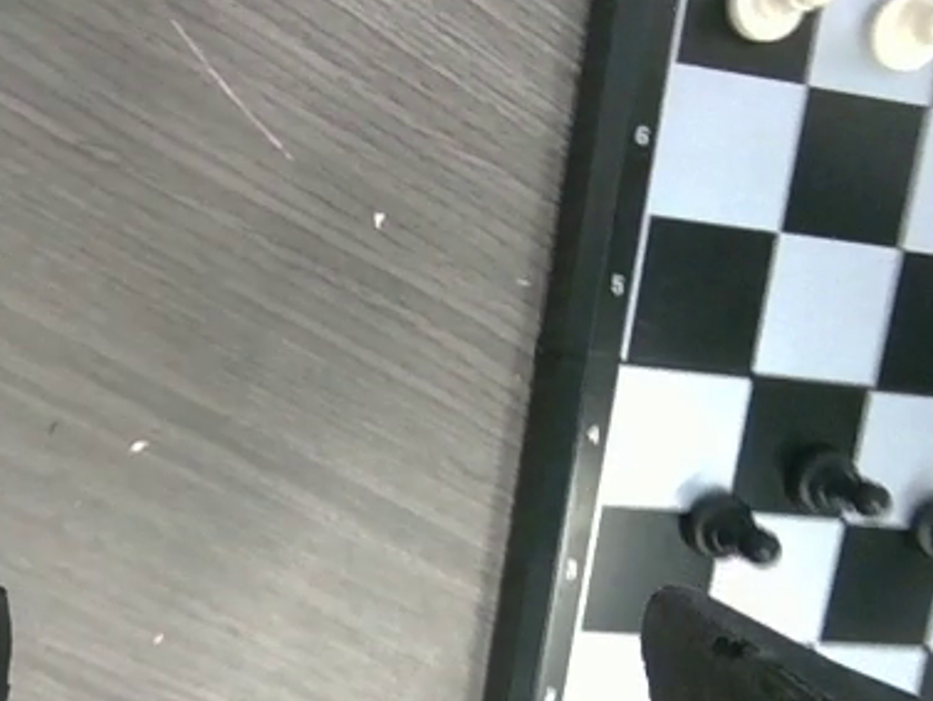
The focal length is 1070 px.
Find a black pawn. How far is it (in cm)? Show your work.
Position in the image: (723, 531)
Edges: (696, 502), (760, 567)
Apparent size = sqrt((760 - 696)^2 + (567 - 502)^2) = 91 px
Actual size: about 2.0 cm
Distance = focal length * actual size / apparent size = 1070 * 2.0 / 91 = 23.5 cm
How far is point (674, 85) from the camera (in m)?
0.225
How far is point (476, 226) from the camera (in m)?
0.240
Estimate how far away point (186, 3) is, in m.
0.219
